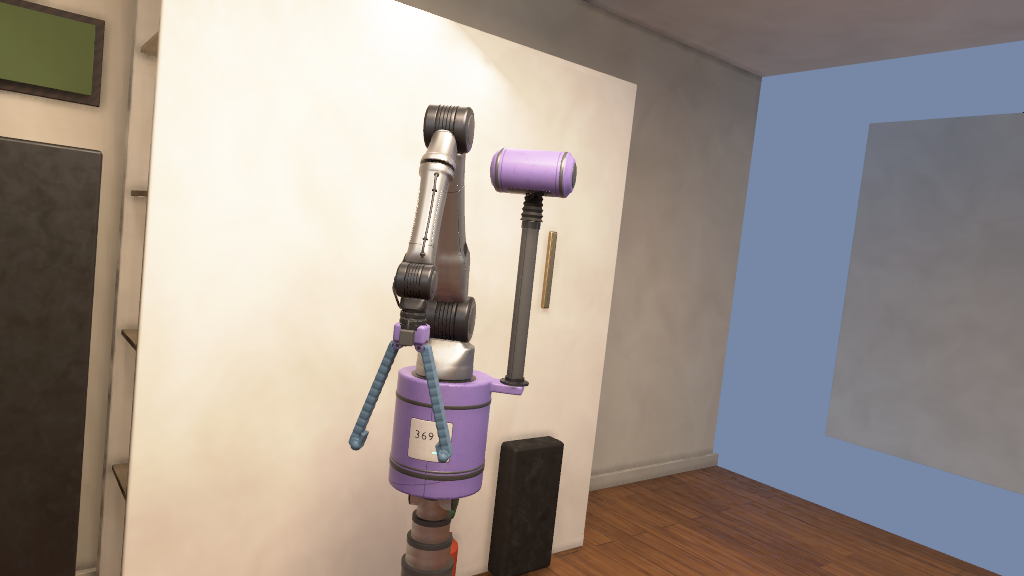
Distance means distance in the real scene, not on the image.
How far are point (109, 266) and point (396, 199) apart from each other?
108.1 cm

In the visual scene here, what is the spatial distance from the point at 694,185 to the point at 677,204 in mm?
210

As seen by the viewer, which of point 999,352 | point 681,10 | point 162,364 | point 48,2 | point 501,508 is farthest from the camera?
point 999,352

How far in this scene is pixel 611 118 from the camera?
10.257 ft

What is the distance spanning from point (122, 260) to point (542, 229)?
1.635 metres

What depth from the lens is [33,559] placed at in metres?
1.697

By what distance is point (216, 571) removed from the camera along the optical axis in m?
2.253

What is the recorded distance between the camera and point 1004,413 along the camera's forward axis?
203.01 inches

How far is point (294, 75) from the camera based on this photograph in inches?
87.16

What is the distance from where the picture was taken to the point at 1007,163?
205.12 inches

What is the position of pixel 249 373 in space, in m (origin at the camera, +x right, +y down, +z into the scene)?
(-0.882, 0.287, 2.241)

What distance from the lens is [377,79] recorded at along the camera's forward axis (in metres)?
2.394

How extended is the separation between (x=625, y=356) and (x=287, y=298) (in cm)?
250.3

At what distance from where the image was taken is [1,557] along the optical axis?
1.655m

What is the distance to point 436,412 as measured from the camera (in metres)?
1.575

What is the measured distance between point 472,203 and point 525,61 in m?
0.645

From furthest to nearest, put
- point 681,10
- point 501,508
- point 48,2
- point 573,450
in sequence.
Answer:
point 681,10
point 573,450
point 501,508
point 48,2

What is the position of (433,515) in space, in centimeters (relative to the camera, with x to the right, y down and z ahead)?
(-23.9, 69.1, 202.7)

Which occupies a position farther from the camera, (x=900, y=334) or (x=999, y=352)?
(x=900, y=334)

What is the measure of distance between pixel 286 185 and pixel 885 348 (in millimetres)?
5490

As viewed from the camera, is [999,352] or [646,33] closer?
[646,33]

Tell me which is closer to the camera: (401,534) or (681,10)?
(401,534)

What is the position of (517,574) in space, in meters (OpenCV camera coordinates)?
(0.025, 1.277, 2.974)
